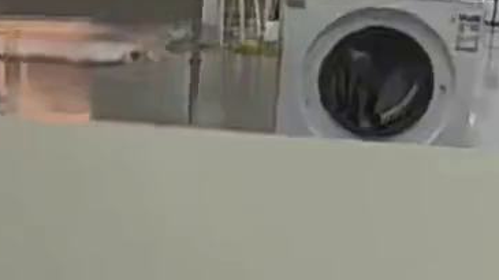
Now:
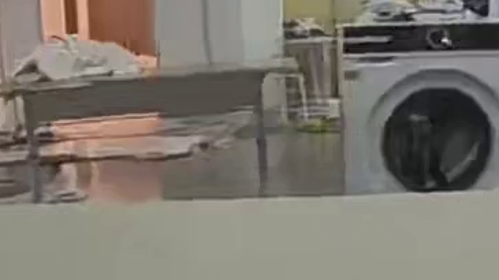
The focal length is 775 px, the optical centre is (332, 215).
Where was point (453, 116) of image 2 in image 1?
[394, 57]
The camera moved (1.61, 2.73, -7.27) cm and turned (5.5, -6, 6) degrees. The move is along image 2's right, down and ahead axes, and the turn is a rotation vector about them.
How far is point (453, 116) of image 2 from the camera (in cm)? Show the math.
Match in image 1: (394, 57)
Lens distortion: small
Without the rotation = (394, 57) rotated by (-5.5, 6, -6) degrees = (462, 122)
Shift in x = 462 - 453 = 9 px, too small to triangulate
Depth ~ 239.0 cm
